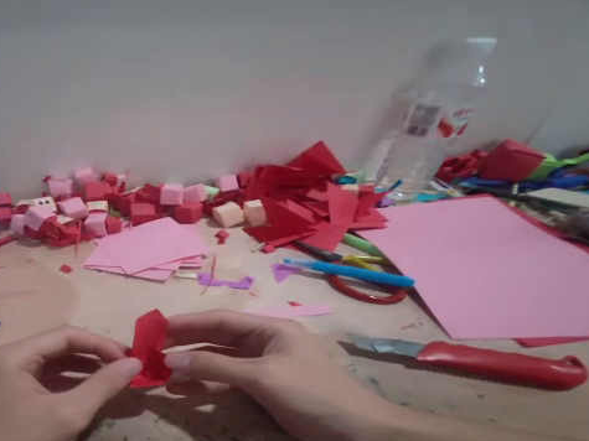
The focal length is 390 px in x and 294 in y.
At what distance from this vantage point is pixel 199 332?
24.2 centimetres

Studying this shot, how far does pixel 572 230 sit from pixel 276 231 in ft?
1.137

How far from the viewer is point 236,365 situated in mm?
205

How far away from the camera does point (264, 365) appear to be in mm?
205

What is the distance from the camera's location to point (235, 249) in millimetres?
469

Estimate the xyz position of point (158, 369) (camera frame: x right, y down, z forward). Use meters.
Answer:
(-0.081, 0.125, 0.226)

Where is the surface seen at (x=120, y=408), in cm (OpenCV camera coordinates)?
(-10.9, 16.7, 22.0)

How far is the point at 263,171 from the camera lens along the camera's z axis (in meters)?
0.588

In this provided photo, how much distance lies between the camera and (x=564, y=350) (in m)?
0.396

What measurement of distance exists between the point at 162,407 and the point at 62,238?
11.84 inches

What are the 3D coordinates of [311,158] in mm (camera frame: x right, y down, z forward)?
(15, -104, 617)

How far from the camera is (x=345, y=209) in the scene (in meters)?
0.574

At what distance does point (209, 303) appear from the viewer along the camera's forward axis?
36.3 centimetres

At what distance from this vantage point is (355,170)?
2.331 feet
